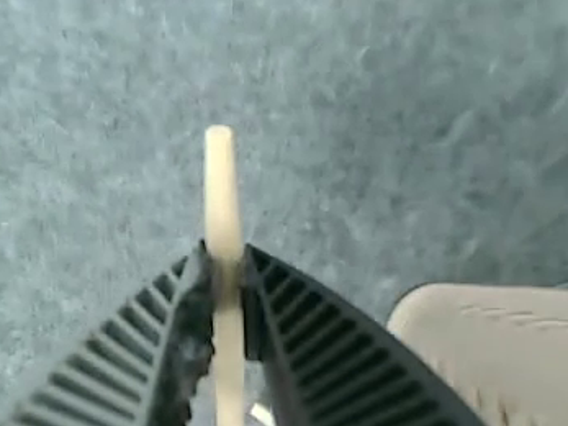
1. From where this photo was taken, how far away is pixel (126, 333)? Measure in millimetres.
Its depth is about 106 mm.
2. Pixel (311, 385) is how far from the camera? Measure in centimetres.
Estimated at 9.7 cm.
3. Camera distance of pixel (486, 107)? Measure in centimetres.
Pixel (486, 107) sits about 25.8 cm away.
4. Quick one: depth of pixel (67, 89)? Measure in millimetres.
That's 245 mm.
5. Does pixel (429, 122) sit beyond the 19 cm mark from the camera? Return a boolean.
True
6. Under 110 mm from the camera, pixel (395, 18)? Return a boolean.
False
